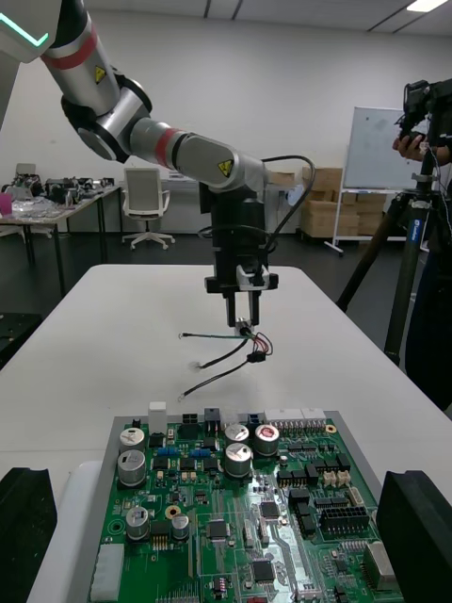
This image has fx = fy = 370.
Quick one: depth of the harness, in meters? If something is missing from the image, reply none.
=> About 0.713 metres from the camera.
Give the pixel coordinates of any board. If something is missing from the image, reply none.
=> (234, 509)
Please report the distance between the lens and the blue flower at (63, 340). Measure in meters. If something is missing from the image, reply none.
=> none
